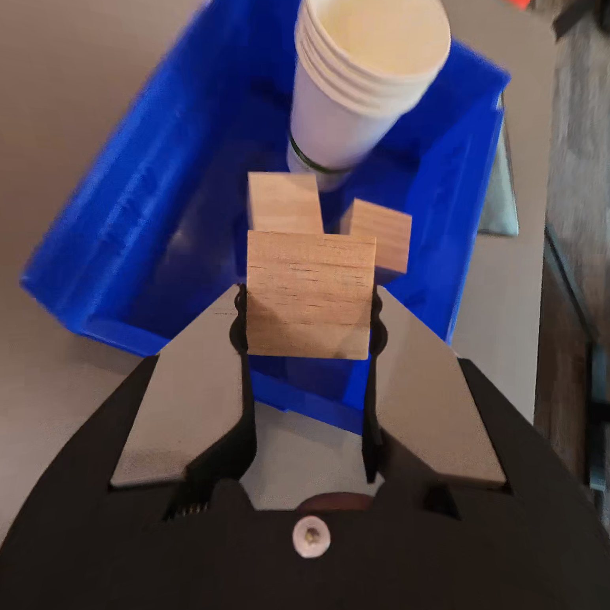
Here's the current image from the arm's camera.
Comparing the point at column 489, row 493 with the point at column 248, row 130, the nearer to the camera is the point at column 489, row 493.
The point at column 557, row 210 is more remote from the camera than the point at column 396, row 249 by 1188 millimetres.
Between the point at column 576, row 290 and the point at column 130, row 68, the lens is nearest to the point at column 130, row 68.
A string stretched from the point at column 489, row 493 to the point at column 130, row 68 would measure 388 millimetres.
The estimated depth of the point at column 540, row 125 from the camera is 404 millimetres.
